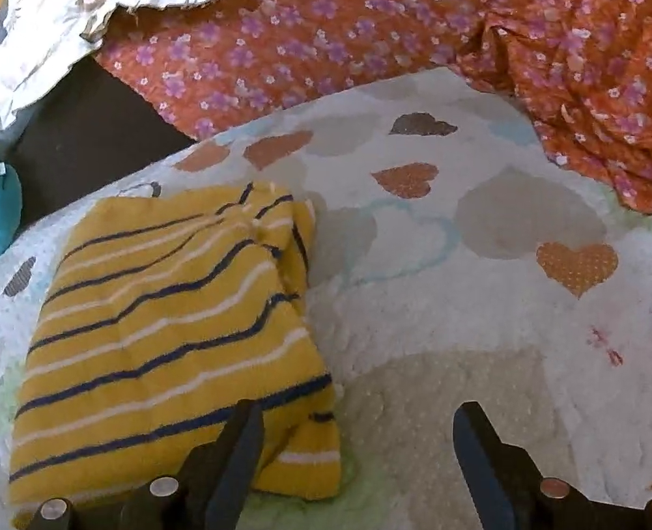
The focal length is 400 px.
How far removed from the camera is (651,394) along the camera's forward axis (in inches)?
5.52

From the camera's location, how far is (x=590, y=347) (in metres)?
0.173

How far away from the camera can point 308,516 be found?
0.153 meters

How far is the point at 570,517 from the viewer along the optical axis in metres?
0.054

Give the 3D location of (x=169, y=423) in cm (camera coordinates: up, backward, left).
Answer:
(-6.4, -14.9, 6.7)

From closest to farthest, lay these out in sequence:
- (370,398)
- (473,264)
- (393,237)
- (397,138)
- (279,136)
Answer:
(370,398)
(473,264)
(393,237)
(397,138)
(279,136)

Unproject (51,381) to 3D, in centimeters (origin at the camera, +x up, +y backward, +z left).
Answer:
(-6.0, -18.0, 15.5)

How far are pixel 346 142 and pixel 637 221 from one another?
299 millimetres

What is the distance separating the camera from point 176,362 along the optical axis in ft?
0.569

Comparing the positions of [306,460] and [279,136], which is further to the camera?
[279,136]

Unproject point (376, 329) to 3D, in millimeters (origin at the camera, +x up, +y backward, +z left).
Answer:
(-37, -229, -29)

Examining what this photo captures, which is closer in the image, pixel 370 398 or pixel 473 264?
pixel 370 398

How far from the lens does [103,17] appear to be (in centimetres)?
38.6

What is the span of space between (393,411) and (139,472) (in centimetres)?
12.2

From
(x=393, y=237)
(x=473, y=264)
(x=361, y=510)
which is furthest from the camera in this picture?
(x=393, y=237)

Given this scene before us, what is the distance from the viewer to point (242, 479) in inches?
3.58

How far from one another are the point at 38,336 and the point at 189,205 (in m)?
0.146

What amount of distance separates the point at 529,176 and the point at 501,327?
0.566ft

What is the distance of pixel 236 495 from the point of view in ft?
0.277

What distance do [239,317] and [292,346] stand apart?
38mm

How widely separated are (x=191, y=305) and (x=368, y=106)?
0.394 metres

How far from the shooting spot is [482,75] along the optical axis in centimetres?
48.4

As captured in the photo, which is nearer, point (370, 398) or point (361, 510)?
point (361, 510)
